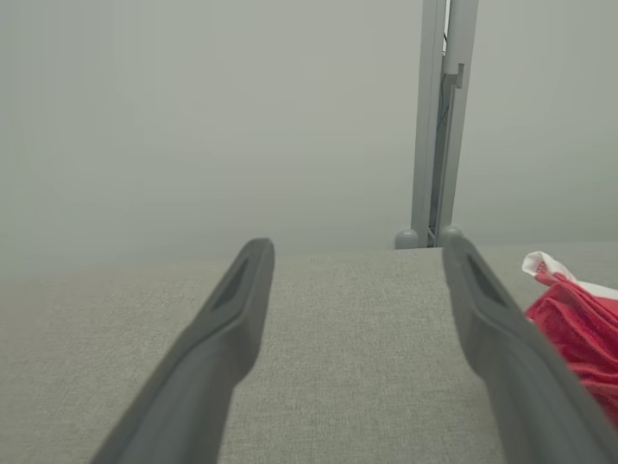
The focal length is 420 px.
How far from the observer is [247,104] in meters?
0.58

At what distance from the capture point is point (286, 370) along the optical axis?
274 millimetres

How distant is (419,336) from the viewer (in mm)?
286

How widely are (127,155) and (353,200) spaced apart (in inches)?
13.05

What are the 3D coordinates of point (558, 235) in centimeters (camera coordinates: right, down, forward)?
(41.8, 0.9, 66.9)

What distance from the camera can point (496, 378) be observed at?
2.86 inches

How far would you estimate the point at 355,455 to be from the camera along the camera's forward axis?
218 millimetres

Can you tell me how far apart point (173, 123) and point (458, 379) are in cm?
50.5

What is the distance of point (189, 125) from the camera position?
0.60 meters

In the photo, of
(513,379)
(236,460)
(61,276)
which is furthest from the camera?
(61,276)

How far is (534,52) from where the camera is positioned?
1.745 ft

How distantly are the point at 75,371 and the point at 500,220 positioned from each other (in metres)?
0.60

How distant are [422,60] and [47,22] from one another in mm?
482

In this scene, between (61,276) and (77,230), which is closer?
(61,276)

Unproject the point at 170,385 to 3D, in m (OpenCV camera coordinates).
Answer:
(-0.021, 0.024, 0.071)

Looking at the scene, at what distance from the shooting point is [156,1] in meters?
0.53

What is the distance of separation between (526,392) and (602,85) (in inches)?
25.91

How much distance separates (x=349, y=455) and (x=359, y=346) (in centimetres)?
7.6

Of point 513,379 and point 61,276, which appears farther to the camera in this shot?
point 61,276

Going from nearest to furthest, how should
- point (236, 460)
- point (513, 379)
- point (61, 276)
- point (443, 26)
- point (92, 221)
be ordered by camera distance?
1. point (513, 379)
2. point (236, 460)
3. point (61, 276)
4. point (443, 26)
5. point (92, 221)

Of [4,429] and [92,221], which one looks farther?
[92,221]

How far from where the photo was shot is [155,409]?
0.220 ft

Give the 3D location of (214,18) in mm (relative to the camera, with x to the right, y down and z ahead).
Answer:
(-120, -270, 531)
